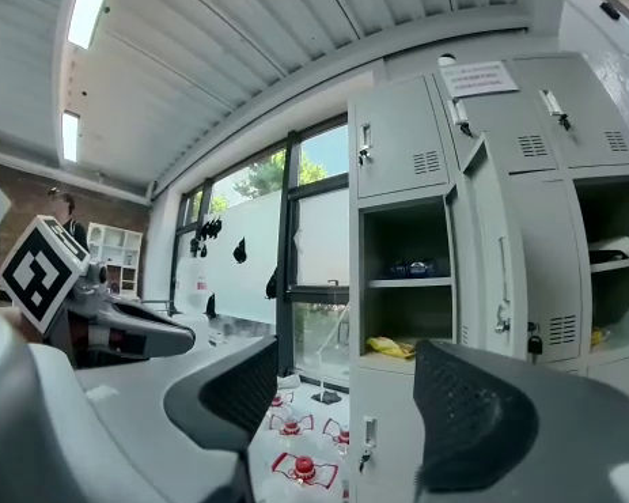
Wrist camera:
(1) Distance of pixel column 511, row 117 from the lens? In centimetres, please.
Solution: 32.8 centimetres
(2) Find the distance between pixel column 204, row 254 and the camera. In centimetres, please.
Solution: 263.5 centimetres
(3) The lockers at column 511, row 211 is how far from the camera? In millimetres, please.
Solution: 185 millimetres
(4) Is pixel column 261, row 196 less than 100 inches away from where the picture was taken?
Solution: yes
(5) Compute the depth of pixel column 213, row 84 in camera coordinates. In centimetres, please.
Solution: 155.0 centimetres
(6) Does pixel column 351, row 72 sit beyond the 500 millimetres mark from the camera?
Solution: yes
